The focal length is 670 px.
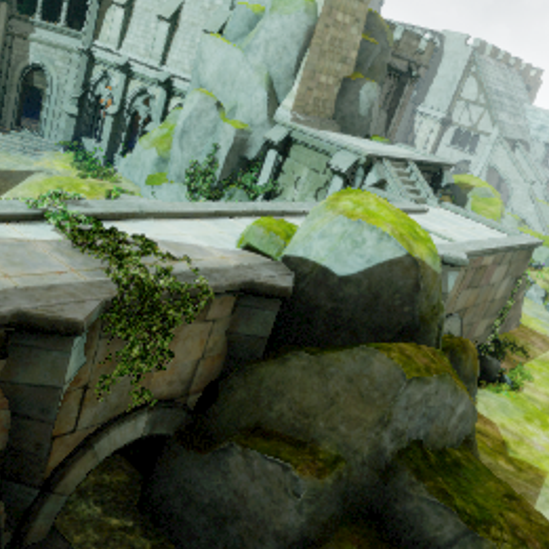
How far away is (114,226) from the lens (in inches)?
550

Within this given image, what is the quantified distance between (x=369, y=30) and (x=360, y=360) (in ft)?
85.5

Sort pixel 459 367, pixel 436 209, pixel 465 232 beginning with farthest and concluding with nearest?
pixel 436 209 > pixel 465 232 > pixel 459 367

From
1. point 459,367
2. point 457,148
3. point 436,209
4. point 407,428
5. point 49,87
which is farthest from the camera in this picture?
point 457,148

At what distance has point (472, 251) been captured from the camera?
874 inches

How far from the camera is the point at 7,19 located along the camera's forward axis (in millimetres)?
35543

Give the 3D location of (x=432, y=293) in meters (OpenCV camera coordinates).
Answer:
(3.04, 0.42, 13.95)

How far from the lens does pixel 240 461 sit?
39.0 ft

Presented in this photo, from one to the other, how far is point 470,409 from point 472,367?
241 cm

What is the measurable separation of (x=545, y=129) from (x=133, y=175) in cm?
5743

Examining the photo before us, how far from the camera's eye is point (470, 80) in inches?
2779

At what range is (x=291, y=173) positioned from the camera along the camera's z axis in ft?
97.9

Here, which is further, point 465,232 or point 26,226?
point 465,232

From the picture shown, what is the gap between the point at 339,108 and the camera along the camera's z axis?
32.7 metres

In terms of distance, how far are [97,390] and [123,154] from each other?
91.6ft

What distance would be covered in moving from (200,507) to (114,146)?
2780 cm

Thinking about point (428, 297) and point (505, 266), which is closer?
point (428, 297)

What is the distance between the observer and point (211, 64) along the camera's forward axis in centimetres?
3006

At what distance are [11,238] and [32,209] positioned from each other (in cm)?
126

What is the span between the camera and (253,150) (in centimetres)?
2987

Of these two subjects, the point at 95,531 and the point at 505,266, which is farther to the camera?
the point at 505,266

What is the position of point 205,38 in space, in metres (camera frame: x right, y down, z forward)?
(-3.23, -10.28, 30.16)

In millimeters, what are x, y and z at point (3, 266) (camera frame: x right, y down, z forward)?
(-4358, -132, 10297)
